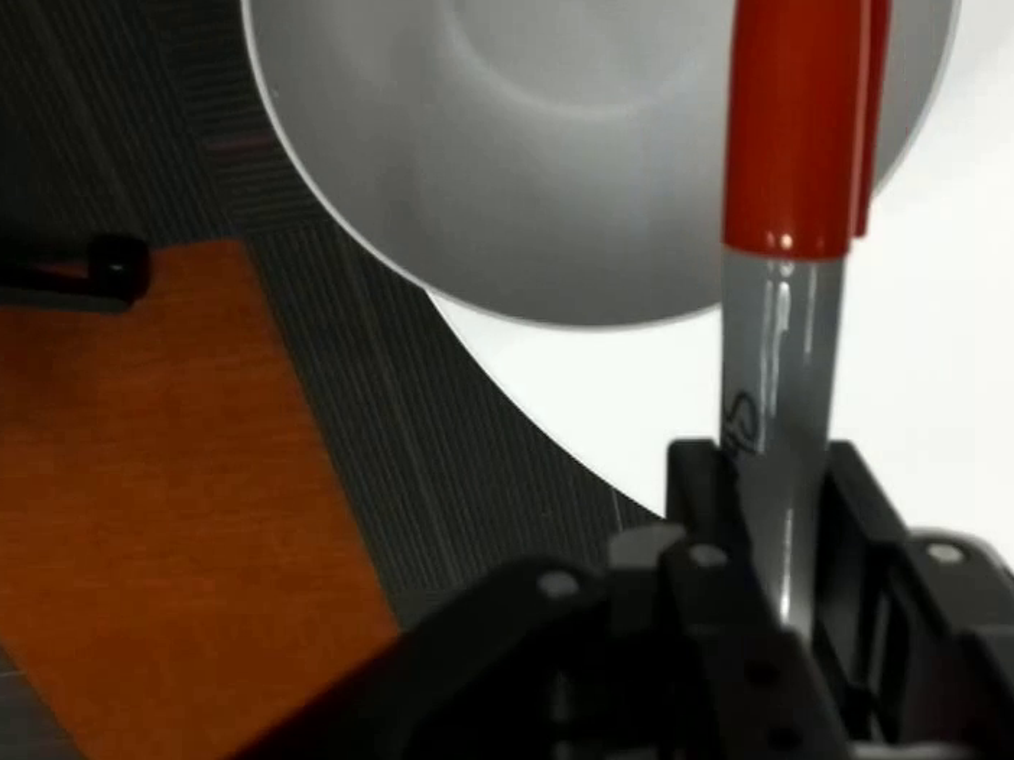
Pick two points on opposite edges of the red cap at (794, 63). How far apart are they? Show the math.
Physical span ≈ 2.0 cm
Edges: (732, 59), (878, 69)
Span in pixels = √((878 - 732)² + (69 - 59)²) = 146 px
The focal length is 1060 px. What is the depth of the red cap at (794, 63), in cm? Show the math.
Depth = focal length × physical span / span in pixels = 1060 × 2.0 / 146 = 14.5 cm
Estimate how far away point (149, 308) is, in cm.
126.3
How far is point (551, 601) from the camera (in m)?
0.116
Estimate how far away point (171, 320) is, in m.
1.271
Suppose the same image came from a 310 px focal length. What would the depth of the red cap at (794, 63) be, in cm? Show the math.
Depth = focal length × physical span / span in pixels = 310 × 2.0 / 146 = 4.2 cm
